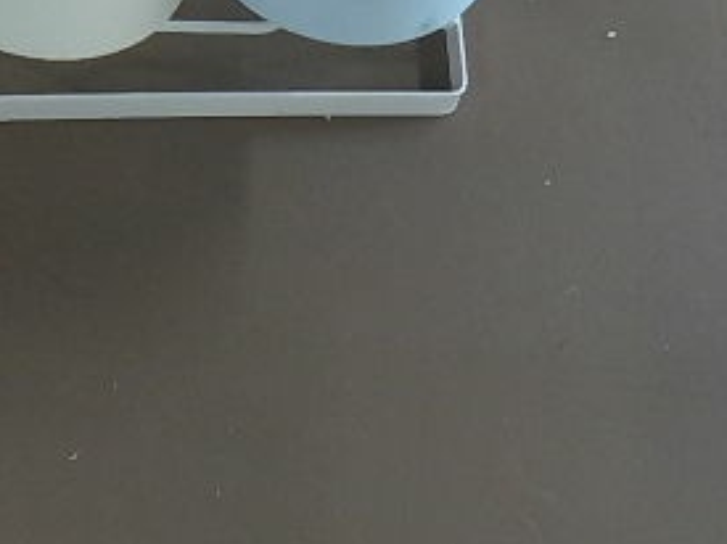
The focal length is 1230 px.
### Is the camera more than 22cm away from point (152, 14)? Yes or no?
yes

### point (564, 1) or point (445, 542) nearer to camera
point (445, 542)

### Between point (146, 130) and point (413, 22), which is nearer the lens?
point (413, 22)

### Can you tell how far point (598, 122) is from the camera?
39.9cm

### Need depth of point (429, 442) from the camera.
35.9cm

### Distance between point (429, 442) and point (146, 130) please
12.6cm

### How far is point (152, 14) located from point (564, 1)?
16.9cm

